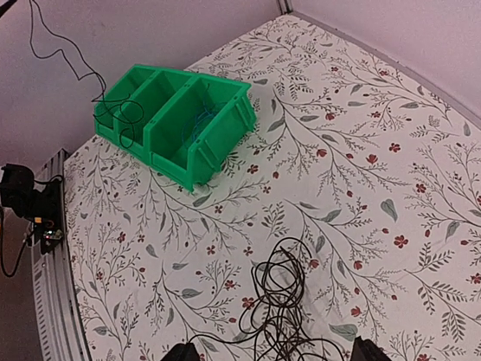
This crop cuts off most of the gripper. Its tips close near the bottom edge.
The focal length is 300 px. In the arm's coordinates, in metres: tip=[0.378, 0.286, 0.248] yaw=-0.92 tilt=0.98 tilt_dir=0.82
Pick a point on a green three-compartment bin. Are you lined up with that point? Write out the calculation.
Green three-compartment bin: pixel (195, 151)
Going straight down, the gripper lands at: (327, 354)
Offset right in the image ≈ -0.144 m
Offset up in the image ≈ 0.257 m
Image right, in the arm's axes = (cos(yaw), sin(yaw)) = (cos(-0.92), sin(-0.92)) = (0.606, -0.796)
Image up, in the arm's axes = (-sin(yaw), cos(yaw)) = (0.796, 0.606)
Move = offset right × image right + offset up × image up = -0.144 × (0.606, -0.796) + 0.257 × (0.796, 0.606) = (0.117, 0.270) m
New position = tip + move = (0.378, 0.286) + (0.117, 0.270) = (0.495, 0.556) m
Length of the move = √(0.117² + 0.270²) = 0.294 m
Lined up (within 0.02 m)? 0.294 ≥ 0.02, so no
